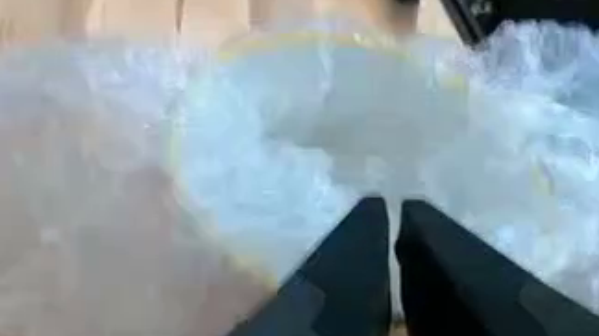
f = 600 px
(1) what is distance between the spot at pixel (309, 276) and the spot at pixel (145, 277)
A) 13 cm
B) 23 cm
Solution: A)
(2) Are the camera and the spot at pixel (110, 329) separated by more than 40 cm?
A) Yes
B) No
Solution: B)
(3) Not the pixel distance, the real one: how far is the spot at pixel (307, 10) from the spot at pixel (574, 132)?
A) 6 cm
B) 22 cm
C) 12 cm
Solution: B)
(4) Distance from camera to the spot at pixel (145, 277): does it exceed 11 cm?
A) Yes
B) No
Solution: A)
